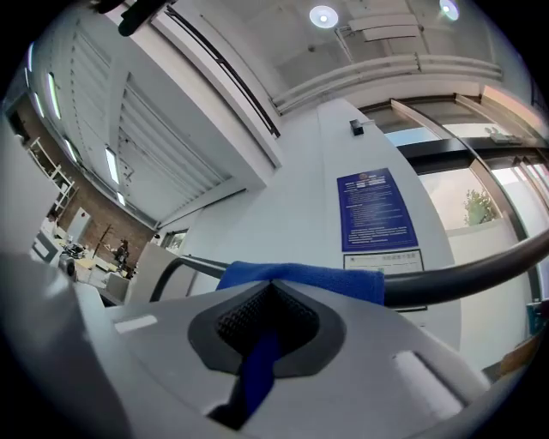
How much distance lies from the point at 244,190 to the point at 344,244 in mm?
1162

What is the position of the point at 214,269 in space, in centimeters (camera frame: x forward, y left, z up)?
(16.6, 8.3, -7.3)

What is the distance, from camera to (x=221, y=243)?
3.456 ft

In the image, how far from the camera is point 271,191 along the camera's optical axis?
1.062m

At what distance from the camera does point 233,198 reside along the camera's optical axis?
1421 millimetres

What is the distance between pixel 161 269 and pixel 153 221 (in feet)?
16.215

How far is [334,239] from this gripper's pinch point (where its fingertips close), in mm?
500

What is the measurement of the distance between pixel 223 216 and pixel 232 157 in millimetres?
623

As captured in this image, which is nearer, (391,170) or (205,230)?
(391,170)

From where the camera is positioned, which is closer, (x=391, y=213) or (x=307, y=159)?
(x=391, y=213)

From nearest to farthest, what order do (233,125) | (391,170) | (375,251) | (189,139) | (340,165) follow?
(375,251), (391,170), (340,165), (233,125), (189,139)

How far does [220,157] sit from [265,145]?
1.388 ft

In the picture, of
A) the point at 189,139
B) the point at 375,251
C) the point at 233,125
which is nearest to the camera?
the point at 375,251

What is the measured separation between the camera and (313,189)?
0.793 meters

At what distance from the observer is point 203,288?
0.845m

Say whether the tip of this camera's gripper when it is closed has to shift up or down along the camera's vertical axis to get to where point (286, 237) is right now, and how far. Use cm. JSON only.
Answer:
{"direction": "down", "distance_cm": 5.5}

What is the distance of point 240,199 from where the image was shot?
4.287ft

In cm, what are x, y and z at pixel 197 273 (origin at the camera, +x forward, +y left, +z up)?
(99.5, 67.5, -49.1)

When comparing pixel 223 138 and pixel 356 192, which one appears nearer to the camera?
pixel 356 192

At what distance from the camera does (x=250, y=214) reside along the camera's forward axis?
1.045 m

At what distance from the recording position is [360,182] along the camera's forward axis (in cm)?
60.2

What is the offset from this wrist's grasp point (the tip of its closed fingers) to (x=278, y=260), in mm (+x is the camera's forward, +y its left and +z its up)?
(547, -28, -169)

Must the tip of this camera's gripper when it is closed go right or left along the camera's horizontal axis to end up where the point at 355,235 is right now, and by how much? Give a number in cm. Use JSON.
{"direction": "right", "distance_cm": 34.2}

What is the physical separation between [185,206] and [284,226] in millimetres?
2450

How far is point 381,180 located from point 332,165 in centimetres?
35.6

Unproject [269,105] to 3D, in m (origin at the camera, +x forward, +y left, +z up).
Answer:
(2.160, 0.092, 2.282)

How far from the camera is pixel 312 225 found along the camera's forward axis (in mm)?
649
